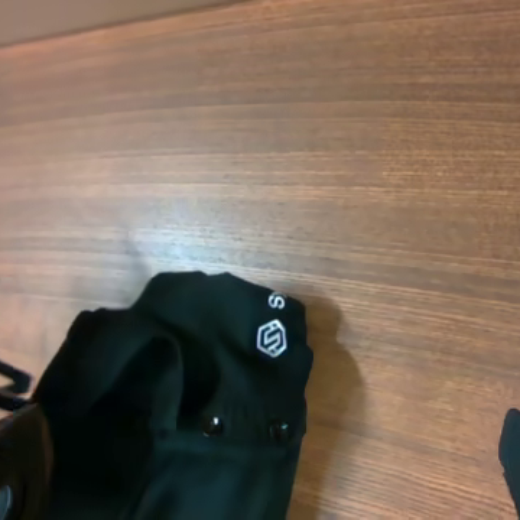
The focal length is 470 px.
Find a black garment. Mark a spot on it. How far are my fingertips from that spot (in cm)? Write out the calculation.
Where the fingertips would meet: pixel (284, 430), depth: about 9.5 cm
Black garment: pixel (172, 461), depth: about 29.2 cm
Forward = object depth - fingertip depth = 29.2 - 9.5 = 19.7 cm
Right of the fingertips: about -7.1 cm
Down from the fingertips: about 9.2 cm
Total distance = sqrt(forward^2 + right^2 + down^2) = sqrt(19.7^2 + (-7.1)^2 + 9.2^2) = 22.9 cm
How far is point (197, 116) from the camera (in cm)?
40.4
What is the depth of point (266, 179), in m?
0.365
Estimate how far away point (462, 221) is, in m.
0.301
